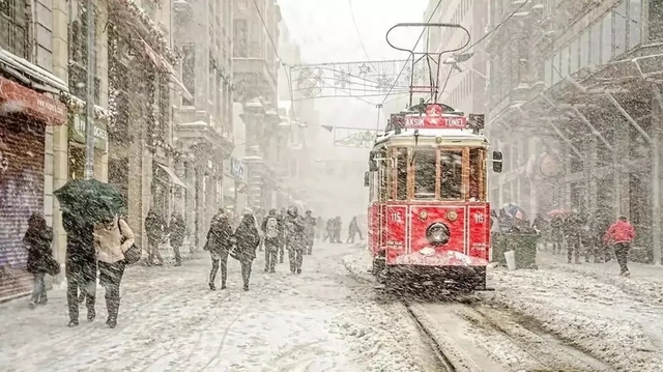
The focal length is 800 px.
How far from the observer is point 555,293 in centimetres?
1455

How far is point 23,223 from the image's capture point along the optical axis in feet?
46.5

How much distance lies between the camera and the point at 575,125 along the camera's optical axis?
32406 millimetres

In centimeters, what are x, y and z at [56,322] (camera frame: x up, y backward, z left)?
(-181, -1055, 365)

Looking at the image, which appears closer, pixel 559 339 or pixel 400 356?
pixel 400 356

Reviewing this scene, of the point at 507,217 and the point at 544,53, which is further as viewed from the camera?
the point at 544,53

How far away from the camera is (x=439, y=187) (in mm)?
13617

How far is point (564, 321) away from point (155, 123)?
61.7 ft

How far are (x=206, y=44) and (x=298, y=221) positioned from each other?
51.7 feet

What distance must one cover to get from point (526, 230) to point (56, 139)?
12056 mm

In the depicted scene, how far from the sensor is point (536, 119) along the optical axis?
3275 cm

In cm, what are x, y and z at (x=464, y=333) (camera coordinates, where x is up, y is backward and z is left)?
(-181, -980, -164)

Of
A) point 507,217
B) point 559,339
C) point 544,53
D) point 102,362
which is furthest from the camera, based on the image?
point 544,53

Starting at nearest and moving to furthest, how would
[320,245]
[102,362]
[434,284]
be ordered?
1. [102,362]
2. [434,284]
3. [320,245]

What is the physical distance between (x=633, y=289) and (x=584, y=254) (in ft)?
31.3

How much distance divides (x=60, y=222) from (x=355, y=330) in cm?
881

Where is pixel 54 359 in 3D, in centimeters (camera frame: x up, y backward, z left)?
(-172, -790, 275)

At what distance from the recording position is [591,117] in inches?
1183

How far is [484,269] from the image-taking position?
13.4 m

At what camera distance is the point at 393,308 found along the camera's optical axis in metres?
12.3

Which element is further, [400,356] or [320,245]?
[320,245]

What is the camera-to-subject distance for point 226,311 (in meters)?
11.8

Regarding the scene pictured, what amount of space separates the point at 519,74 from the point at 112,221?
104 ft
